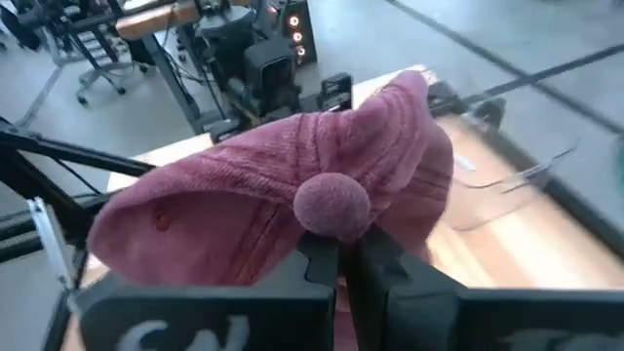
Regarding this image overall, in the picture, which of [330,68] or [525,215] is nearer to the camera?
[525,215]

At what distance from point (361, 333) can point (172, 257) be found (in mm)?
68

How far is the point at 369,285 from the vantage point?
0.253ft

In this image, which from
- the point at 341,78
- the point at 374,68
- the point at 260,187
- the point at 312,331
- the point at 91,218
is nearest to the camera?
the point at 312,331

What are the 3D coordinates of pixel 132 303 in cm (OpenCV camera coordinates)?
(-2.0, 1.4, 3.5)

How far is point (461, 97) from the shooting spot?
633 mm

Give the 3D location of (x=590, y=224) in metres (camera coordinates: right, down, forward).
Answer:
(0.366, 0.064, 0.412)

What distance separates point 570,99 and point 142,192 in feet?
7.61

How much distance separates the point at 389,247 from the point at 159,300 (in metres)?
0.06

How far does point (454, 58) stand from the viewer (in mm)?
2310

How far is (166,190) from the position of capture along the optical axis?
0.10m

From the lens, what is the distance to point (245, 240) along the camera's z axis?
0.11 metres

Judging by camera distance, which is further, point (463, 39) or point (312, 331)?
point (463, 39)

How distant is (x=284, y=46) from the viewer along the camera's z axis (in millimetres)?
341

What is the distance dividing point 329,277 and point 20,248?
73.6cm

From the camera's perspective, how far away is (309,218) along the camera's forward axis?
8.5 centimetres

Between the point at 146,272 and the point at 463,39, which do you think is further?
the point at 463,39

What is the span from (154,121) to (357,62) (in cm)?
161.2

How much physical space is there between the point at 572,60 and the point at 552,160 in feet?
7.01

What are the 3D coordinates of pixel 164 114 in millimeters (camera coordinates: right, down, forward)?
(-1089, -454, 2342)

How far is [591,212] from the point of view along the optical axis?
41.5 cm

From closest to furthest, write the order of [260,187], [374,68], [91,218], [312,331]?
[312,331] → [260,187] → [91,218] → [374,68]

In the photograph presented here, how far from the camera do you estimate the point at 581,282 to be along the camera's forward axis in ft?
1.21
